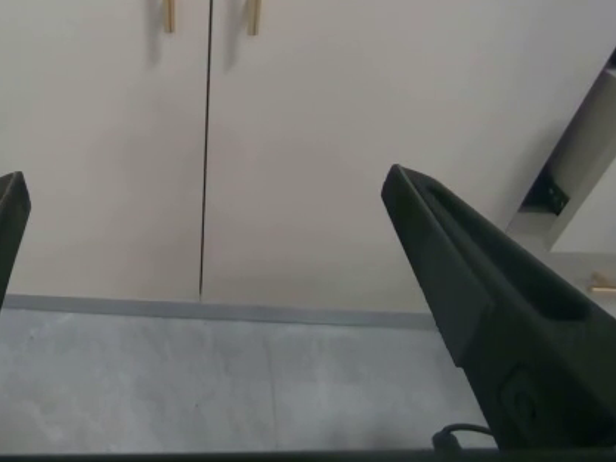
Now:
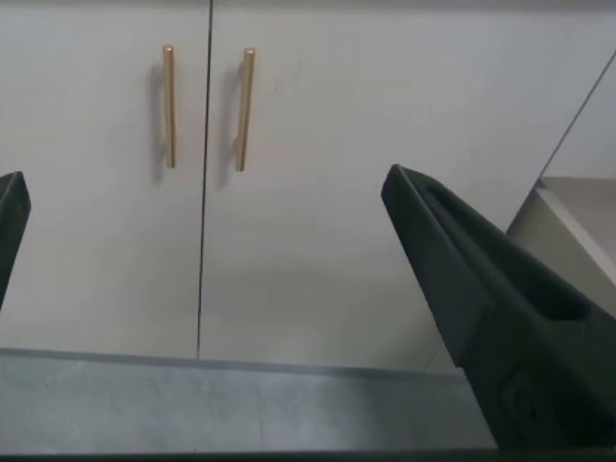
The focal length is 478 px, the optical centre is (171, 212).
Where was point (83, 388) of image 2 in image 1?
[72, 342]
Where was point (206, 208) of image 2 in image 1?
[210, 99]
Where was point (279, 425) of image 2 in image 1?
[293, 379]
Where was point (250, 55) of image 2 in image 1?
out of view
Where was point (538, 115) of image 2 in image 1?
out of view
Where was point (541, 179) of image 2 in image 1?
[612, 51]
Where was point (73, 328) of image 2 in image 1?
[59, 265]
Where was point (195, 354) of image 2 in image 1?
[198, 298]
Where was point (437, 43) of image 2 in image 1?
out of view
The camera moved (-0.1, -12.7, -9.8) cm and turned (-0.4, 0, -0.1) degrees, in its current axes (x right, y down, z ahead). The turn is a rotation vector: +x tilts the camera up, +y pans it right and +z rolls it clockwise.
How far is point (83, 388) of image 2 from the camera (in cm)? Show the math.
Same point in image 1: (72, 342)
Lens distortion: small
Without the rotation = (72, 342) rotated by (0.4, 0, 0.1) degrees = (72, 338)
Shift in y = 338 − 388 = -50 px
Pixels from centre = 338 − 212 = 126 px
Depth = (focal length × move down − pixels from centre × move ahead) / shift = (478 × (-12.7) − 126 × (-9.8)) / (-50) = (-6070.6 − (-1234.8)) / (-50) = -4835.8 / (-50) = 96.7 cm
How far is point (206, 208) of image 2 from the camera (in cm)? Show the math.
Same point in image 1: (210, 99)
Lens distortion: small
Without the rotation = (210, 99) rotated by (0.4, 0, 0.1) degrees = (210, 96)
Shift in y = 96 − 208 = -112 px
Pixels from centre = 96 − 212 = -116 px
Depth = (focal length × move down − pixels from centre × move ahead) / shift = (478 × (-12.7) − (-116) × (-9.8)) / (-112) = (-6070.6 − 1136.8) / (-112) = -7207.4 / (-112) = 64.4 cm
